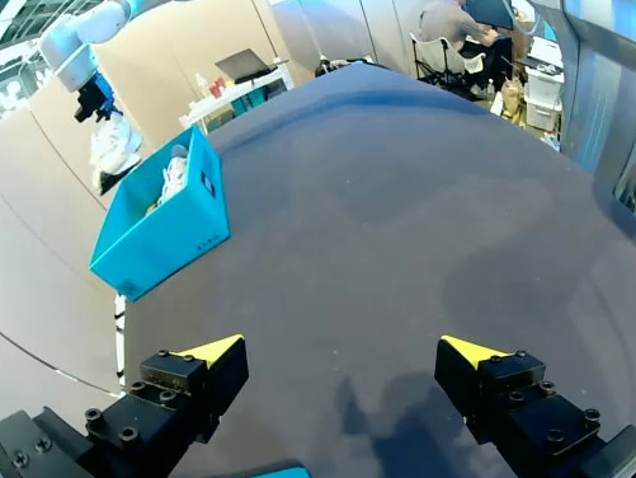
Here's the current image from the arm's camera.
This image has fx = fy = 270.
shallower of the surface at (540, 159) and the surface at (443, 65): the surface at (540, 159)
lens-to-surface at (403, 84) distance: 683 millimeters
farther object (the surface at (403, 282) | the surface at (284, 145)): the surface at (284, 145)
